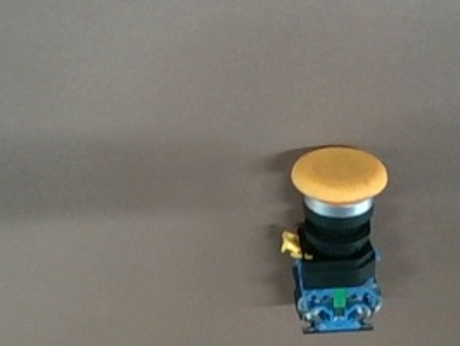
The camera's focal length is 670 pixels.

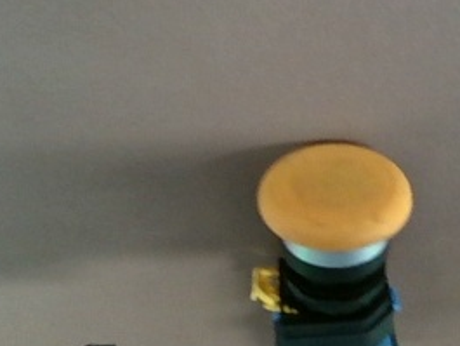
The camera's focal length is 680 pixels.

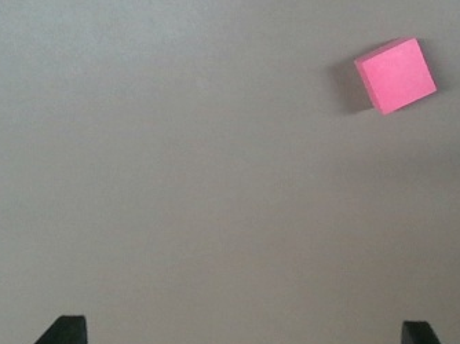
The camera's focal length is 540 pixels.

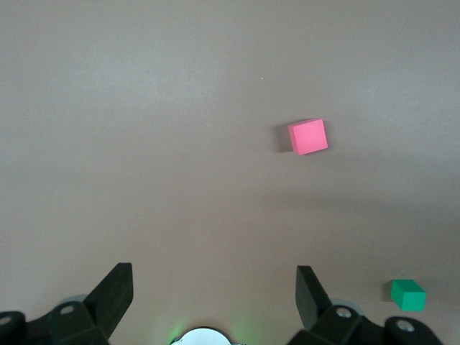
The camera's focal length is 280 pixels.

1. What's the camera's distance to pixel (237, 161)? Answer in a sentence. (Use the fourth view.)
Its depth is about 62.7 cm.
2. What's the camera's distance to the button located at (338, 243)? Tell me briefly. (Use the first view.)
Depth: 27.3 cm.
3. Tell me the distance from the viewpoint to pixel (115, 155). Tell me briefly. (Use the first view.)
Somewhere near 28.6 cm.
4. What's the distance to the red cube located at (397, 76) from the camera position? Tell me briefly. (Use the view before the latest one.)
52.4 cm.
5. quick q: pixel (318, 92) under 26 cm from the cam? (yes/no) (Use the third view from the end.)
yes
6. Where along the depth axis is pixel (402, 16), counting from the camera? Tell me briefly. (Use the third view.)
Maybe 56.3 cm.
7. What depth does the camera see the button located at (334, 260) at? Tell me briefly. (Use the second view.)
Close to 16.6 cm.
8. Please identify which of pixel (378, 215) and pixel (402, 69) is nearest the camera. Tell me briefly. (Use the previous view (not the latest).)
Pixel (402, 69), by the look of it.
